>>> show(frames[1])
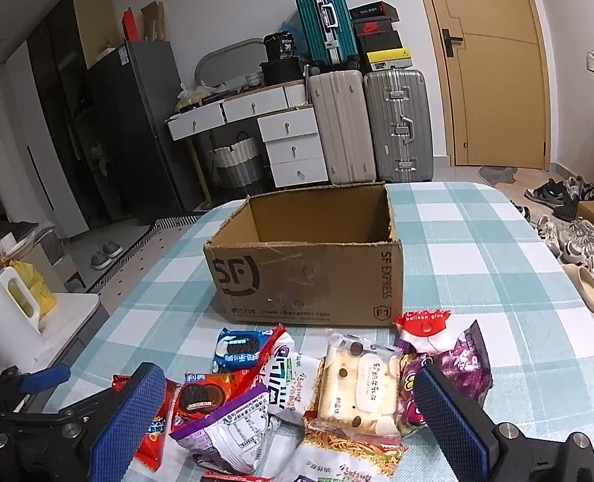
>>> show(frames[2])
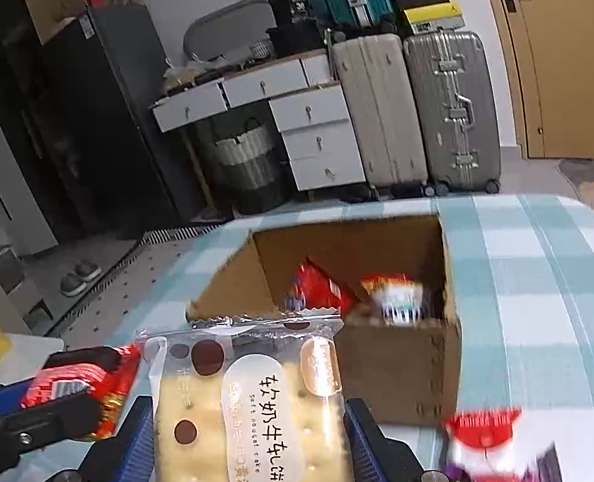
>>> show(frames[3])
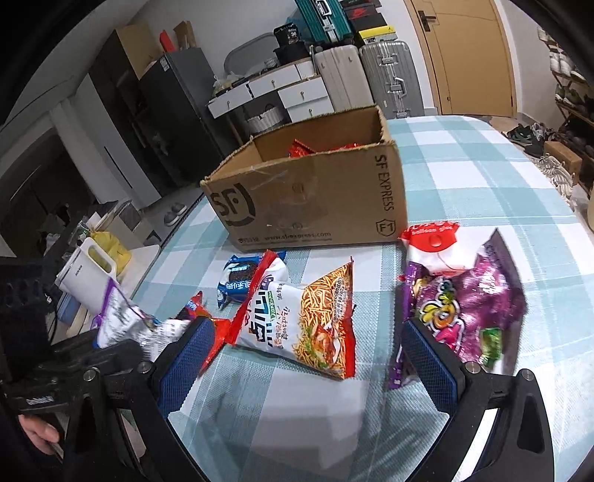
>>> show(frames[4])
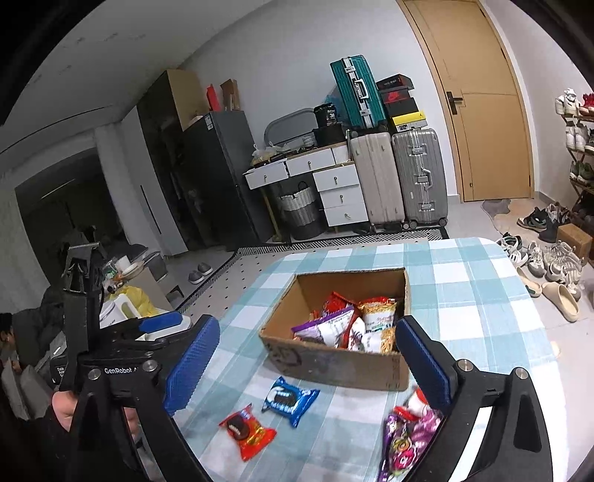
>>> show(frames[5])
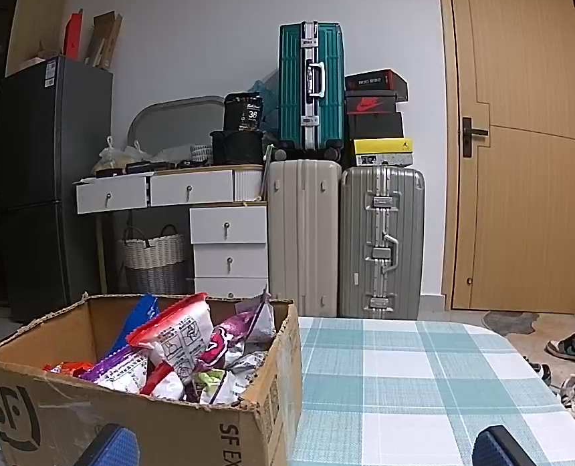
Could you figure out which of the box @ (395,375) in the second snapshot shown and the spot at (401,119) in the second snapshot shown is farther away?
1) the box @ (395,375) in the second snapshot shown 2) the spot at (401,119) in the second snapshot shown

2

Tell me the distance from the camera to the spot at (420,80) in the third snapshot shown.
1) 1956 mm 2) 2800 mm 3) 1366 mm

3

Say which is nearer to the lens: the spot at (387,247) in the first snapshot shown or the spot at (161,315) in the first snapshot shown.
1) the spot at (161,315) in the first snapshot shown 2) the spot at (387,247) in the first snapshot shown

2

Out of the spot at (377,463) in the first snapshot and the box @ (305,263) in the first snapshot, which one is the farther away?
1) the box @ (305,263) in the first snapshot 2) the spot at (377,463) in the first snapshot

1

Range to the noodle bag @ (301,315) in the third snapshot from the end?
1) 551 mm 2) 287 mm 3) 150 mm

3

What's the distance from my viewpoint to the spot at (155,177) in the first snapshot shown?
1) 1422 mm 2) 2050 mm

2

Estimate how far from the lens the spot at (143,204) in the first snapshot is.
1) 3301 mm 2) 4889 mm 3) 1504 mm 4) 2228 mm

4

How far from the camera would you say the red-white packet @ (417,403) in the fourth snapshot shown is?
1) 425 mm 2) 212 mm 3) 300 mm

2

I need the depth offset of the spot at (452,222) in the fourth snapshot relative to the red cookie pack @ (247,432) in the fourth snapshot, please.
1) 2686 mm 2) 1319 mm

2

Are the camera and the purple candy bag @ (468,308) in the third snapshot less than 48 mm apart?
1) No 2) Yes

1

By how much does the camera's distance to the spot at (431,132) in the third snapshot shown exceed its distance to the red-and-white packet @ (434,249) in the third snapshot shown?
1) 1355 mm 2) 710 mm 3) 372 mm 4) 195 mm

4

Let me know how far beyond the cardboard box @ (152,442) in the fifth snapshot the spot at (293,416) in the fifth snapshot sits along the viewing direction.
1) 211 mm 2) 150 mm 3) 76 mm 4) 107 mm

4

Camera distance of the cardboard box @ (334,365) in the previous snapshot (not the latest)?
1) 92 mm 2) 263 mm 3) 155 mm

2

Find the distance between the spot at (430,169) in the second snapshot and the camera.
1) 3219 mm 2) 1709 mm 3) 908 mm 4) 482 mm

2

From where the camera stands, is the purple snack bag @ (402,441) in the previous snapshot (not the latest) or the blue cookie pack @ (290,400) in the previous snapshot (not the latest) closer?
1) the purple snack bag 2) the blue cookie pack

1

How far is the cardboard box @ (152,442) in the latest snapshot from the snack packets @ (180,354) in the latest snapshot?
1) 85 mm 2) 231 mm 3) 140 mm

1

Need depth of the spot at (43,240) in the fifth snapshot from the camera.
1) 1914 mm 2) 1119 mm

1

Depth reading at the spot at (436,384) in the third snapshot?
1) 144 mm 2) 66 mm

2

